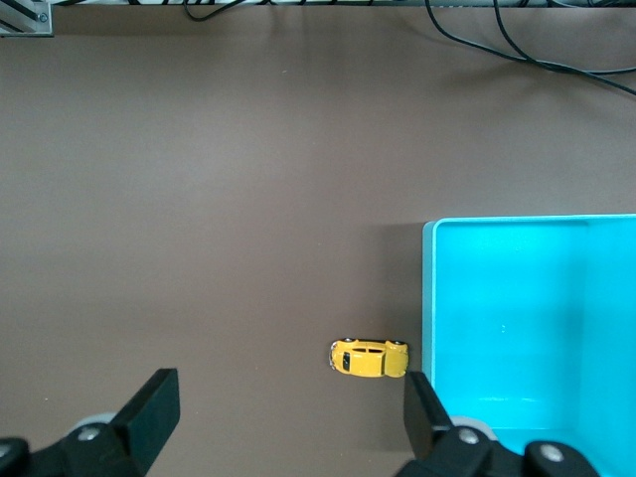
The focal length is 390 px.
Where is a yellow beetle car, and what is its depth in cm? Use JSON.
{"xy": [368, 358], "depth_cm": 51.3}
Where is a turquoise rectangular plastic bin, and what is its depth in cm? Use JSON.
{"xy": [529, 330], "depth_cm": 53.0}
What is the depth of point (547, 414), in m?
0.537
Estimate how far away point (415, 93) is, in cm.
51.2
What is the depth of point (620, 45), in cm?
49.1
